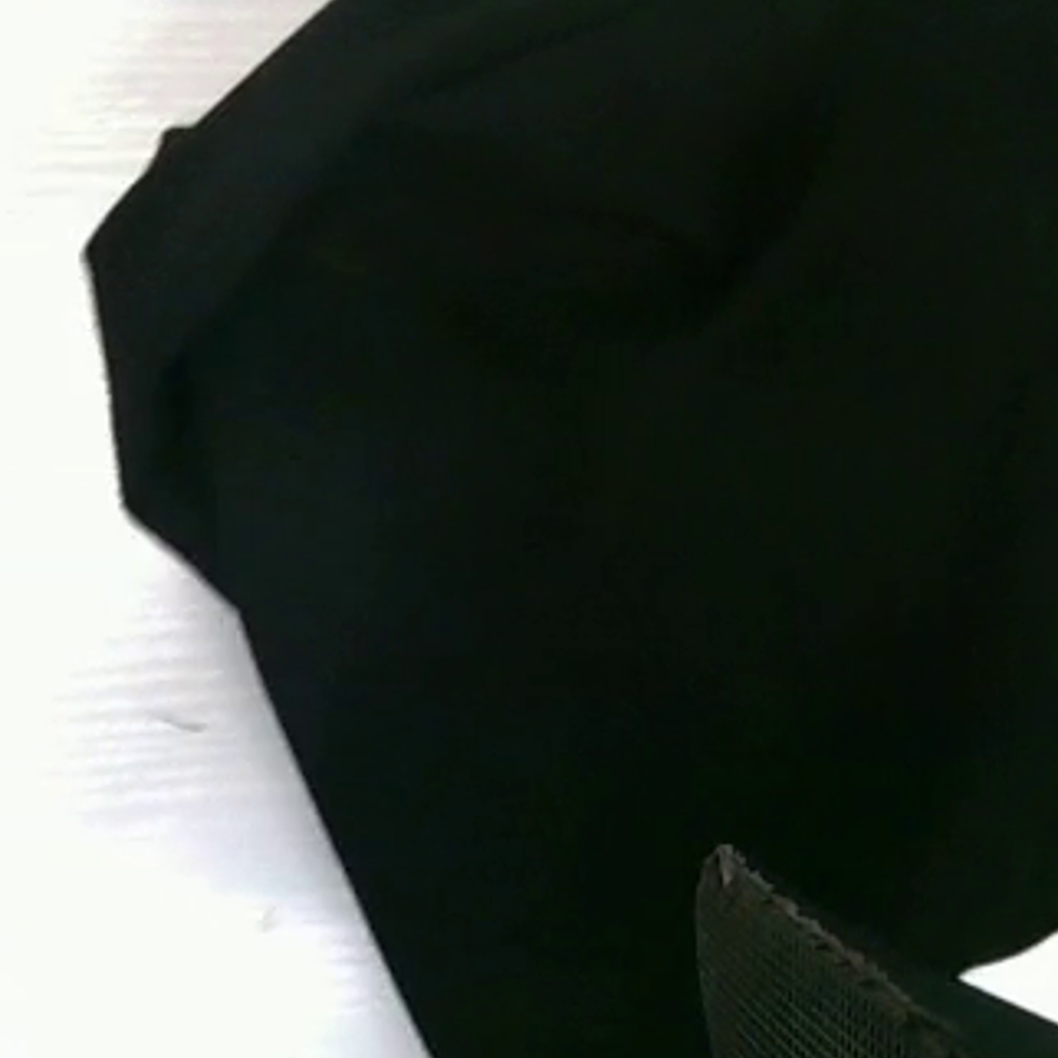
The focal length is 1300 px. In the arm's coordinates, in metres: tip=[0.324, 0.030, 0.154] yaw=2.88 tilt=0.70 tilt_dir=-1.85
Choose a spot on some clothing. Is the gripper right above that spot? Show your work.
Clothing: at (731, 481)
Where the gripper would land: (334, 683)
Offset right in the image ≈ 0.083 m
Offset up in the image ≈ 0.045 m
Image right, in the arm's axes = (cos(yaw), sin(yaw)) = (cos(2.88), sin(2.88)) = (-0.966, 0.259)
Image up, in the arm's axes = (-sin(yaw), cos(yaw)) = (-0.259, -0.966)
Move = offset right × image right + offset up × image up = 0.083 × (-0.966, 0.259) + 0.045 × (-0.259, -0.966) = (-0.092, -0.022) m
Goal = tip + move = (0.324, 0.030) + (-0.092, -0.022) = (0.232, 0.008) m
Distance to move = √((-0.092)² + (-0.022)²) = 0.095 m
Lined up (within 0.02 m)? 0.095 ≥ 0.02, so no
